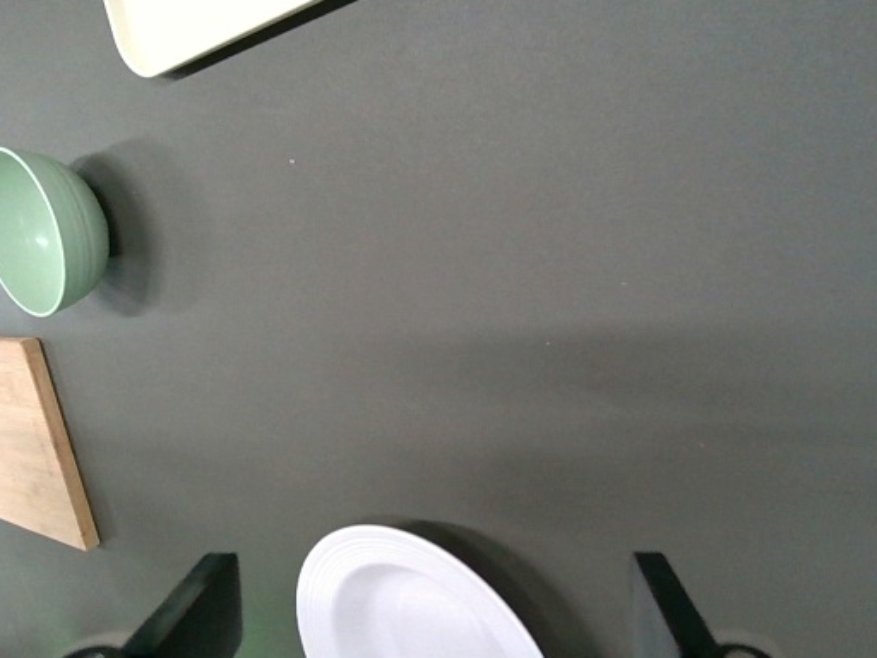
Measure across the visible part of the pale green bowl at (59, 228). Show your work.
Real size: about 12.8 cm
Edges: (1, 148), (77, 300)
Size in the image = sqrt((77 - 1)^2 + (300 - 148)^2) = 170 px
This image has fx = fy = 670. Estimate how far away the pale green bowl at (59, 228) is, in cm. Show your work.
Distance from the camera = focal length * real size / size in the image = 670 * 12.8 / 170 = 50.4 cm
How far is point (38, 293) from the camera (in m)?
0.56
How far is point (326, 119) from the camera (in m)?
0.39
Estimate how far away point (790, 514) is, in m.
0.31
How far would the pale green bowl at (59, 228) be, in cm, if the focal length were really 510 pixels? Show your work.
Distance from the camera = focal length * real size / size in the image = 510 * 12.8 / 170 = 38.4 cm
